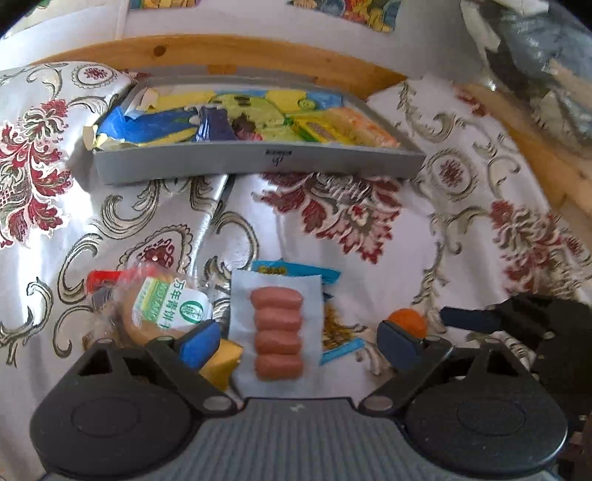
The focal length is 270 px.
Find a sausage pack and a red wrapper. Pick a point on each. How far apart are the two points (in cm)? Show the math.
Sausage pack: at (276, 328), depth ≈ 17.5 cm
Red wrapper: at (102, 278), depth ≈ 15.8 cm
Difference in the image plane ≈ 12.9 cm
Depth difference = 17.5 - 15.8 = 1.7 cm
Total distance = sqrt(difference in the image plane^2 + depth difference^2) = sqrt(12.9^2 + 1.7^2) = 13.0 cm
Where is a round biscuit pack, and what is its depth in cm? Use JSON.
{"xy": [163, 309], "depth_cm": 13.3}
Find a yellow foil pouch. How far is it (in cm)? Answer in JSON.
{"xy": [222, 365], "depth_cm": 15.0}
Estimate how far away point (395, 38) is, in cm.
42.6
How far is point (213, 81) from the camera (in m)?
0.36
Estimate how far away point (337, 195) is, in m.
0.25
